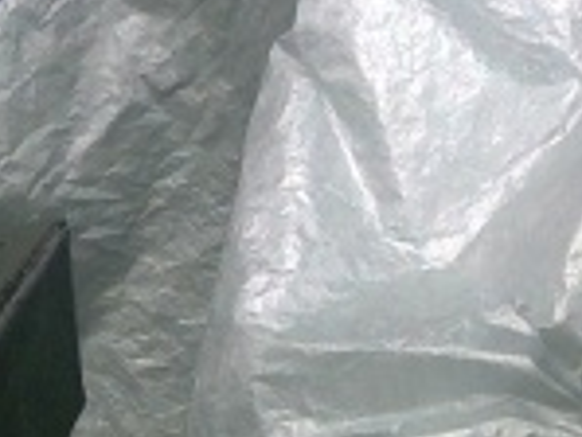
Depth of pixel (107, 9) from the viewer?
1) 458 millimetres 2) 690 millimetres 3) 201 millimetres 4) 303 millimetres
3) 201 millimetres
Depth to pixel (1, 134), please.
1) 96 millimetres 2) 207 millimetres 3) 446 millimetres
2) 207 millimetres
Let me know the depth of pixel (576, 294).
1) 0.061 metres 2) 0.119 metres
2) 0.119 metres
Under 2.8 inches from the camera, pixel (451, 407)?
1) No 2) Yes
1) No
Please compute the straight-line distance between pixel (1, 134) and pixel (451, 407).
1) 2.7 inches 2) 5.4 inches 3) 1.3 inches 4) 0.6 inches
2) 5.4 inches
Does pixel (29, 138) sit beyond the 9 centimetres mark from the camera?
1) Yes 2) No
1) Yes
